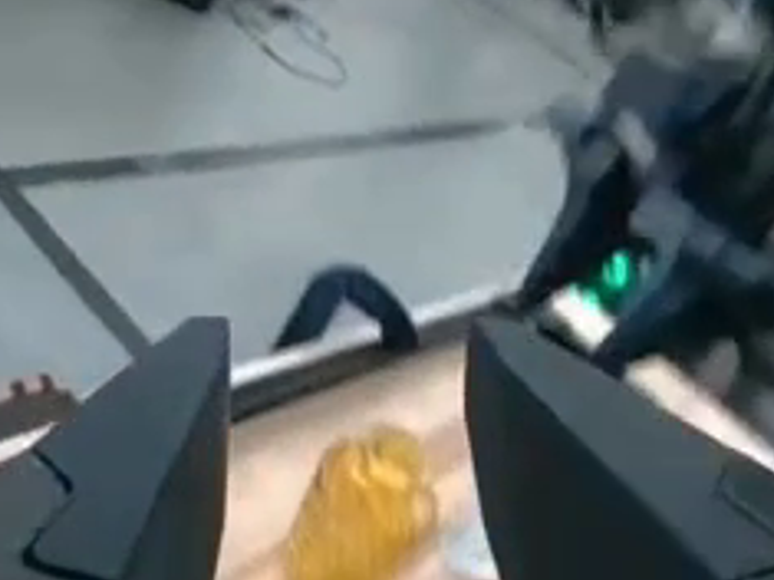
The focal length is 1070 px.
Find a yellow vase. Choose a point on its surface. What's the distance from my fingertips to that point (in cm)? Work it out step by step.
Where the fingertips would meet: at (365, 366), depth ≈ 11.0 cm
Yellow vase: at (367, 515), depth ≈ 57.9 cm
Forward = object depth - fingertip depth = 57.9 - 11.0 = 46.9 cm
Right of the fingertips ≈ 4.5 cm
Down from the fingertips ≈ 16.3 cm
Distance = √(forward² + right² + down²) = √(46.9² + 4.5² + 16.3²) = 49.9 cm
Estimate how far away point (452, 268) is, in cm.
307.7
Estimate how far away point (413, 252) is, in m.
3.083
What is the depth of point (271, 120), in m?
3.456
